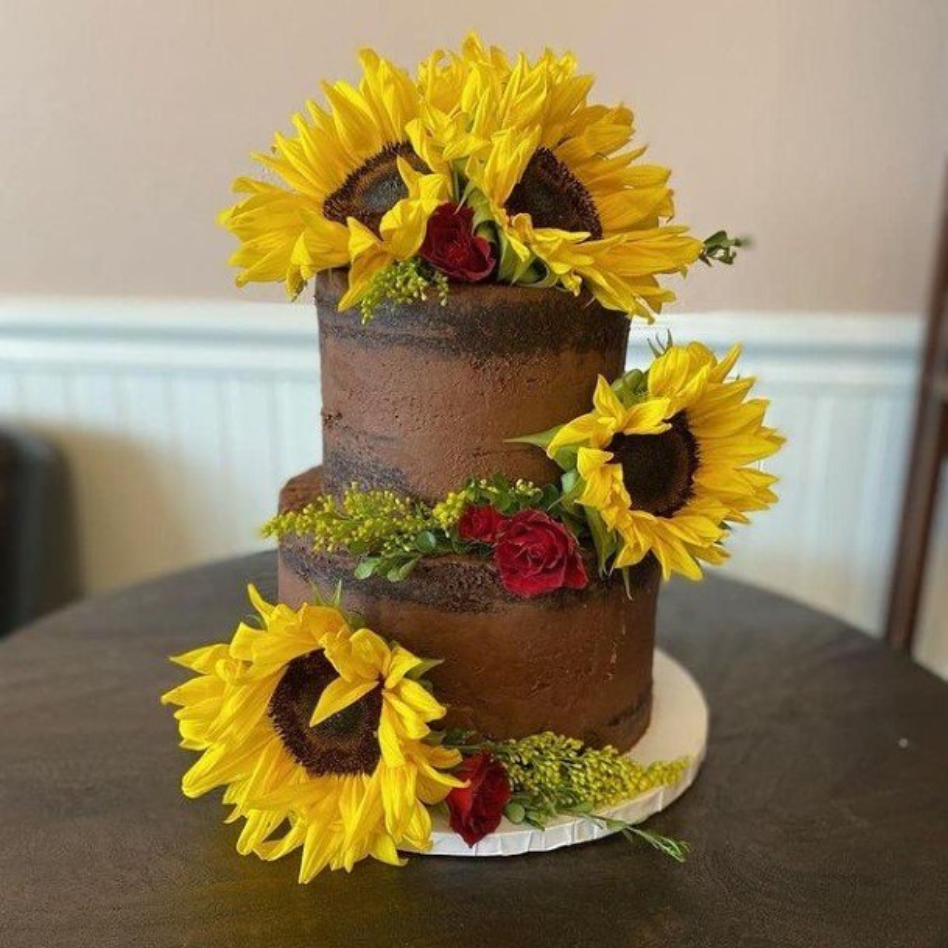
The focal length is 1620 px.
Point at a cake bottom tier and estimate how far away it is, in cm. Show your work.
Position in the image: (503, 637)
Edges: (279, 556), (649, 693)
Apparent span = sqrt((649 - 279)^2 + (693 - 556)^2) = 395 px
Physical span: about 20.3 cm
Distance from the camera = focal length * physical span / apparent span = 1620 * 20.3 / 395 = 83.3 cm
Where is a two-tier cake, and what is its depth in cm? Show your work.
Position in the image: (470, 466)
Edges: (421, 846), (520, 55)
Apparent span = sqrt((520 - 421)^2 + (846 - 55)^2) = 797 px
Physical span: about 39.0 cm
Distance from the camera = focal length * physical span / apparent span = 1620 * 39.0 / 797 = 79.3 cm
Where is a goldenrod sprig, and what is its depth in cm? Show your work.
Position in the image: (403, 285)
Edges: (361, 299), (442, 274)
Apparent span = sqrt((442 - 361)^2 + (299 - 274)^2) = 85 px
Physical span: about 4.0 cm
Distance from the camera = focal length * physical span / apparent span = 1620 * 4.0 / 85 = 76.2 cm
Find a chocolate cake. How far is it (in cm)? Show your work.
Position in the image: (442, 439)
Edges: (410, 304), (554, 729)
Apparent span = sqrt((554 - 410)^2 + (729 - 304)^2) = 449 px
Physical span: about 22.5 cm
Distance from the camera = focal length * physical span / apparent span = 1620 * 22.5 / 449 = 81.2 cm
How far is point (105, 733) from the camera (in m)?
0.95
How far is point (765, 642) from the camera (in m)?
1.10
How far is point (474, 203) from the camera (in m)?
0.77
